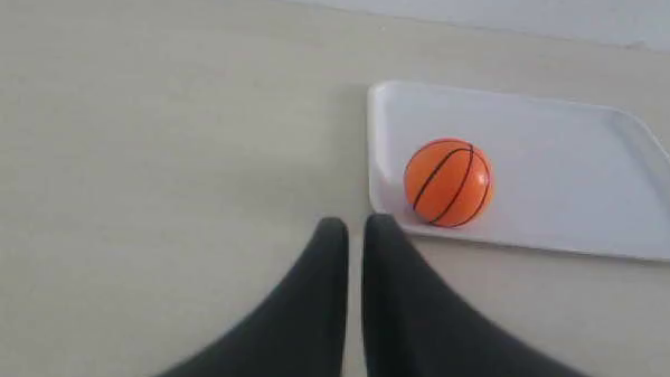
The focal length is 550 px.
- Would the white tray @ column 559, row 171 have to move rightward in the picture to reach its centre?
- No
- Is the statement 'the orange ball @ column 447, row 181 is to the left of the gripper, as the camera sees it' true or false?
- False
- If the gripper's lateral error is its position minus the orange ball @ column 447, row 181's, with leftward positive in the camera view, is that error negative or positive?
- Positive
